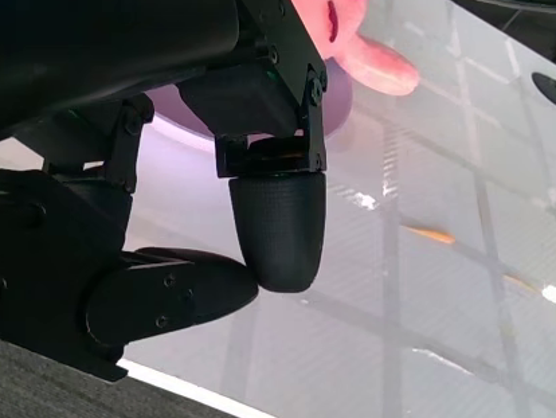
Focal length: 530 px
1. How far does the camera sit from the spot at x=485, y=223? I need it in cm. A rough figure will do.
42cm
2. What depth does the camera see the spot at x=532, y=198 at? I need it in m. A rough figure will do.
0.48m
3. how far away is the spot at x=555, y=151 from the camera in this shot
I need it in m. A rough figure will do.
0.56m
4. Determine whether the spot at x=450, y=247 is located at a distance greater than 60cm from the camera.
Nope
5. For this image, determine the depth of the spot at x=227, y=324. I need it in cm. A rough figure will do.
25cm
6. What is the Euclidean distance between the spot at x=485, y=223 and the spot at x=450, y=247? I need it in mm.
57mm
